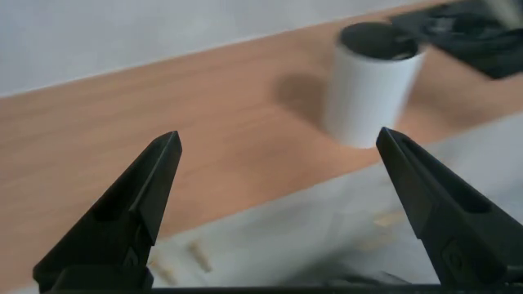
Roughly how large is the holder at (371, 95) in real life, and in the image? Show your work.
Physical span ≈ 22.8 cm
Edges: (361, 147), (386, 23)
Apparent span = √((386 - 361)² + (147 - 23)²) = 126 px
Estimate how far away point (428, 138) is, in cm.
54.4
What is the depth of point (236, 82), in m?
0.704
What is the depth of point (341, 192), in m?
0.591
